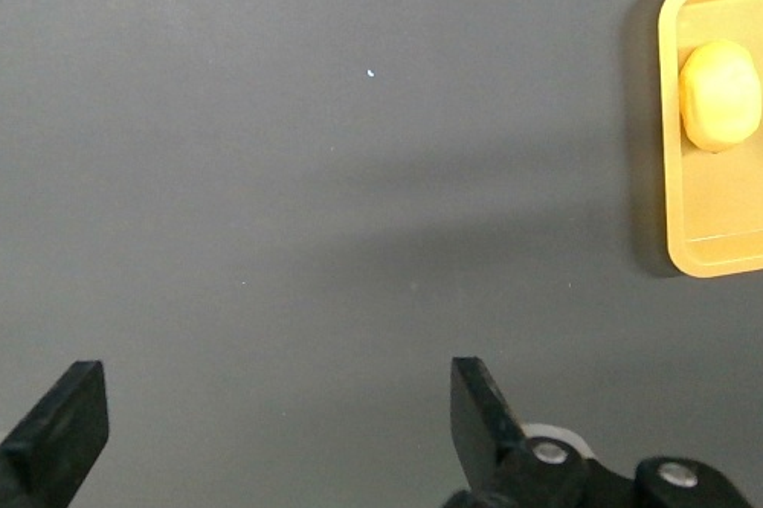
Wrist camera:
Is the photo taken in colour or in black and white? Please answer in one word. Colour
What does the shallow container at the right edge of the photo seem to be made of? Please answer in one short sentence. The container seems to be made of plastic.
What is the maximum extent of the thing at pixel (717, 96)? Round it. Tell me briefly. Roughly 9 cm at its longest.
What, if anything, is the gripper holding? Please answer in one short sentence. The gripper is not holding anything.
